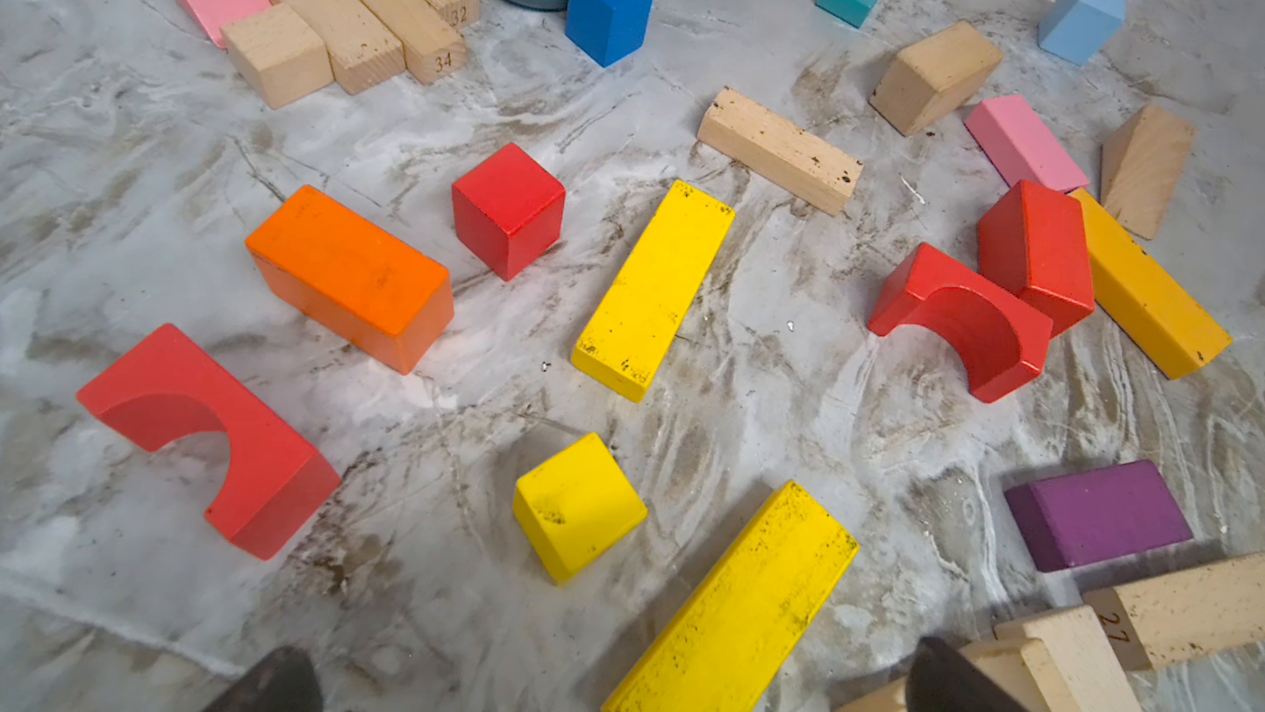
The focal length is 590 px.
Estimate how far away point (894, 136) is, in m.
0.302
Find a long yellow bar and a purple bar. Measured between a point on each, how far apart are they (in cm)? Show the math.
Long yellow bar: at (1163, 320), depth ≈ 25.5 cm
Purple bar: at (1105, 513), depth ≈ 20.8 cm
Gap in the image plane ≈ 9.1 cm
Depth gap = 25.5 − 20.8 = 4.7 cm
Straight-line distance = √(gap in the image plane² + depth gap²) = √(9.1² + 4.7²) = 10.2 cm
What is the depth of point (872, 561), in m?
0.200
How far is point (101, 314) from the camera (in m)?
0.191
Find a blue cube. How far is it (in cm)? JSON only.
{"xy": [1088, 16], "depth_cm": 34.4}
